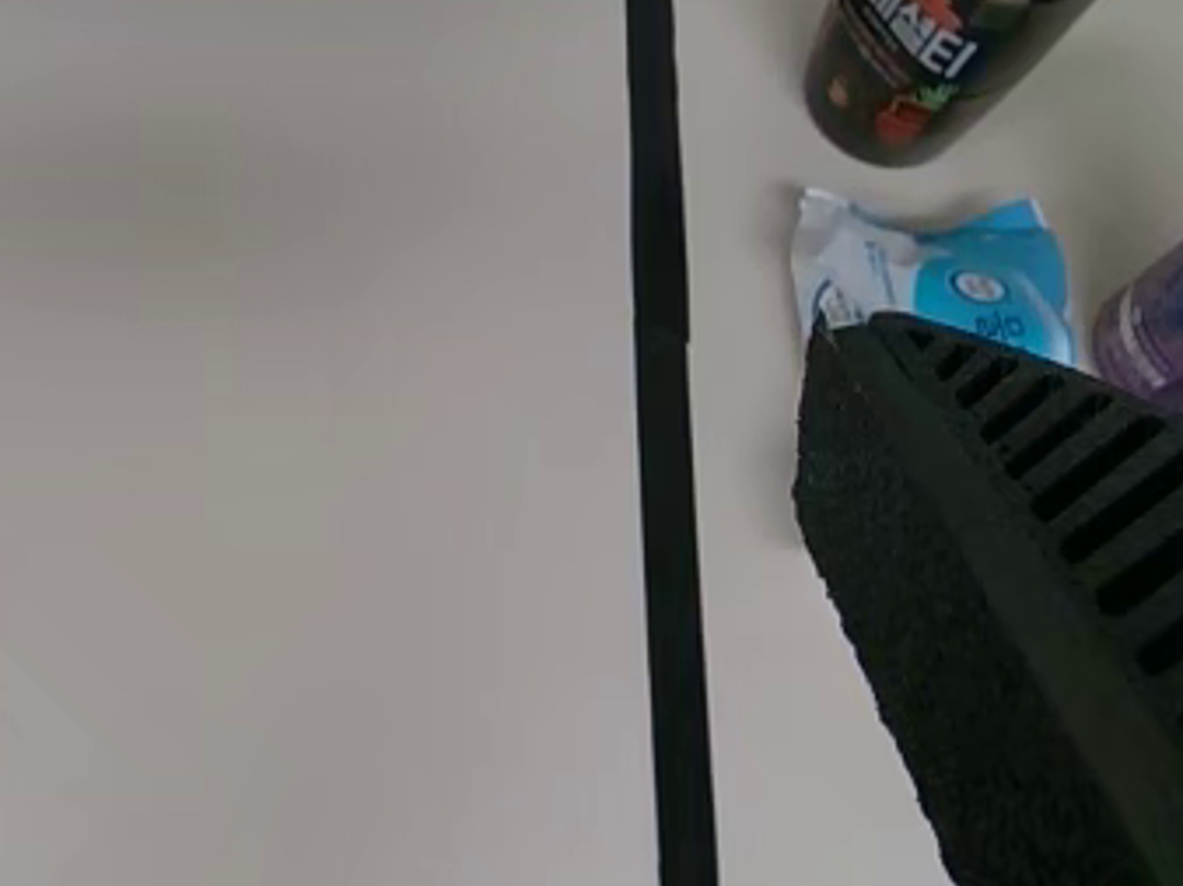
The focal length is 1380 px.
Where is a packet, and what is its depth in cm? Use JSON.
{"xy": [981, 278], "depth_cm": 42.7}
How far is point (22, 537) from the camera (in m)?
0.426
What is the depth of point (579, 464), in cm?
45.1
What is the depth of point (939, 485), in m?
0.089
